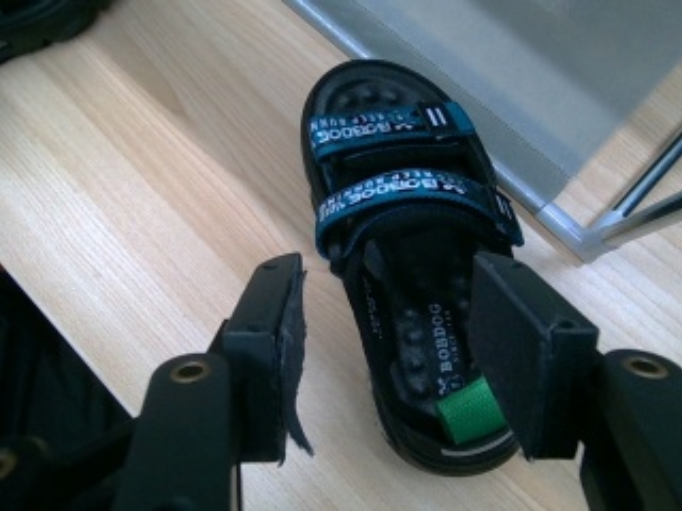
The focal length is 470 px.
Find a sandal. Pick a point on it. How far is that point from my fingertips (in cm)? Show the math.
Where the fingertips would meet: at (385, 282), depth ~ 11.2 cm
Sandal: at (410, 207), depth ~ 14.8 cm
Ahead = object depth - fingertip depth = 14.8 - 11.2 = 3.6 cm
Right of the fingertips ~ 1.1 cm
Down from the fingertips ~ -2.2 cm
Straight-line distance = sqrt(ahead**2 + right**2 + down**2) = sqrt(3.6**2 + 1.1**2 + (-2.2)**2) = 4.4 cm
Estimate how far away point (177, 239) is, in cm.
23.8
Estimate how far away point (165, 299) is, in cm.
23.2
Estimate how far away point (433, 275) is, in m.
0.21
